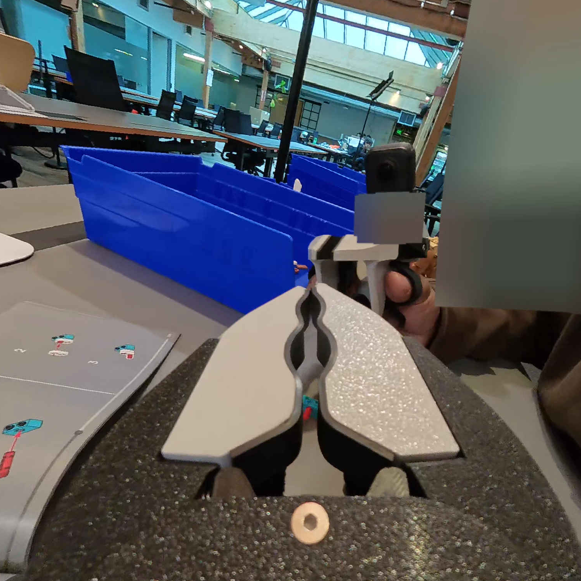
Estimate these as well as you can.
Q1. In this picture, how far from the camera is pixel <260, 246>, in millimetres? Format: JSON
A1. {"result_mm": 287}

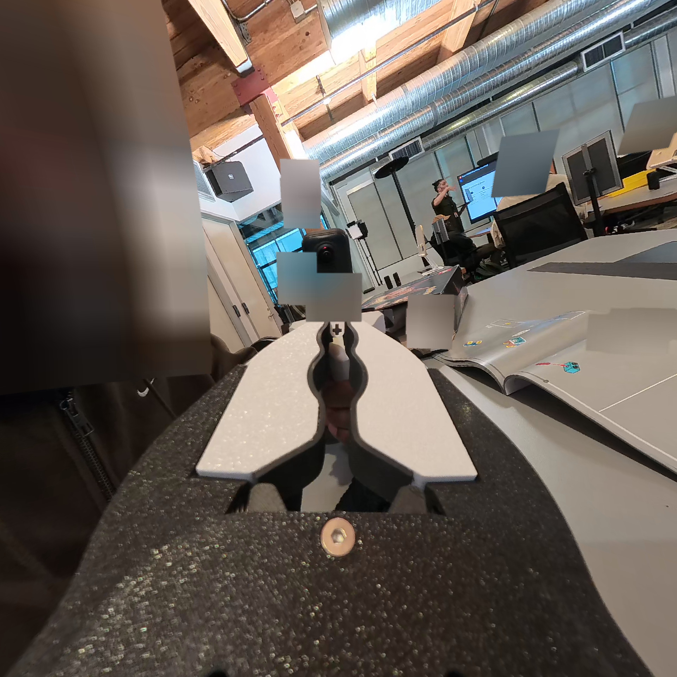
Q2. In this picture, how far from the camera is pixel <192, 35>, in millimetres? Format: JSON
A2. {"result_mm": 2484}

